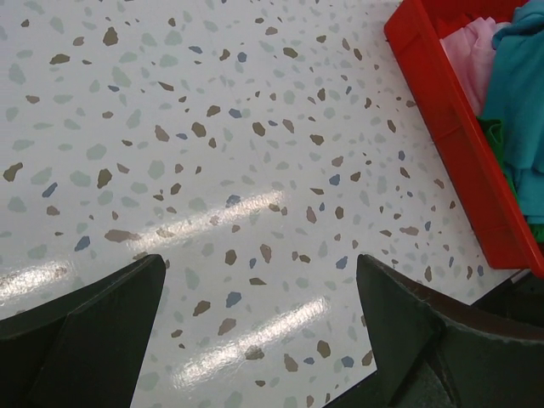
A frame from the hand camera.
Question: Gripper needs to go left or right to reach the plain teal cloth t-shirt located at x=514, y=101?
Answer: right

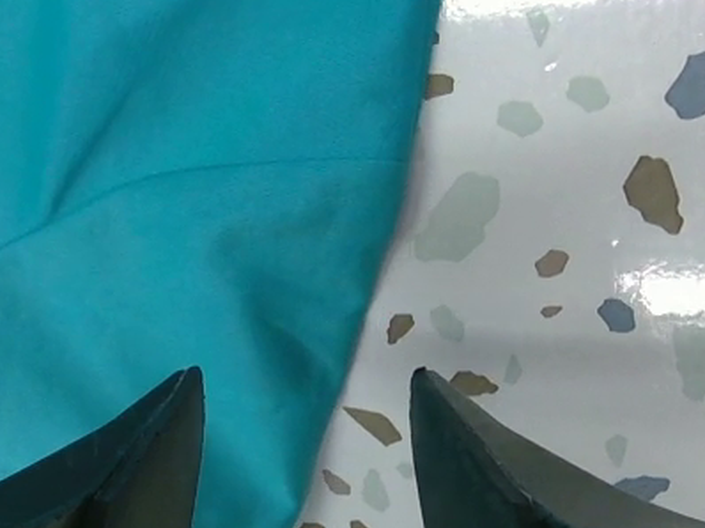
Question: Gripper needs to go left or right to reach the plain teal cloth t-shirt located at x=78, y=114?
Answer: left

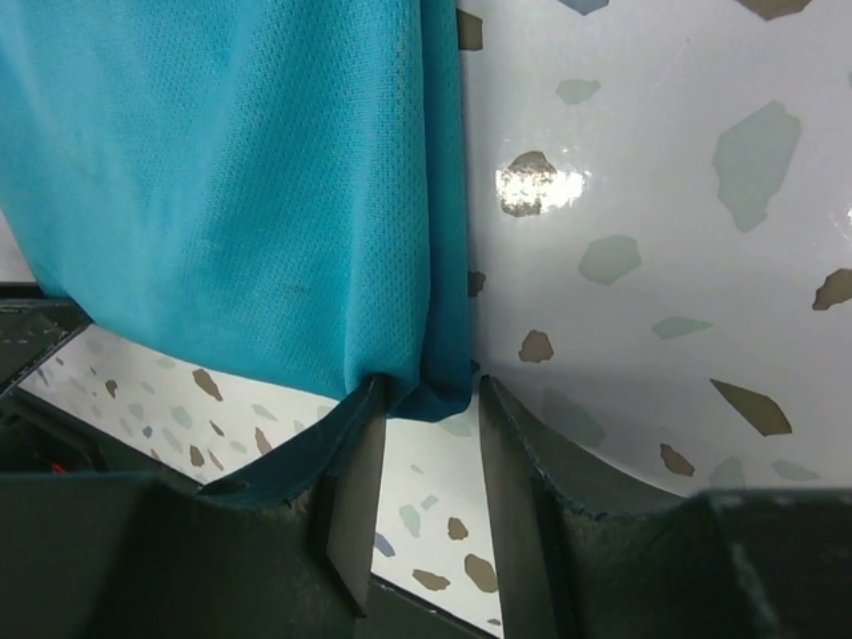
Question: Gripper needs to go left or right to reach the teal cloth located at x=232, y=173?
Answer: left

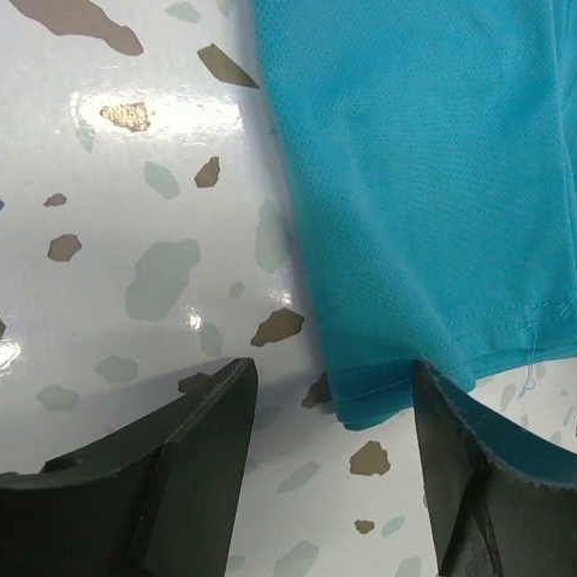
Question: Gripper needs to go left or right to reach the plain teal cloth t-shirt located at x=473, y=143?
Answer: right

